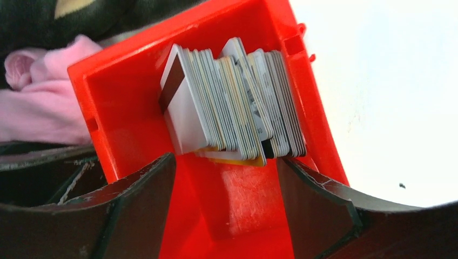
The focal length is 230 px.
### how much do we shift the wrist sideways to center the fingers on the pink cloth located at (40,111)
Should be 12 cm left.

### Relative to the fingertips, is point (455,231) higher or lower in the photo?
In the photo, point (455,231) appears lower than the fingertips.

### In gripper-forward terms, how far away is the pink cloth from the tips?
I'd say 2 cm.

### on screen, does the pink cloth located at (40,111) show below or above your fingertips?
In the image, the pink cloth located at (40,111) is above the fingertips.

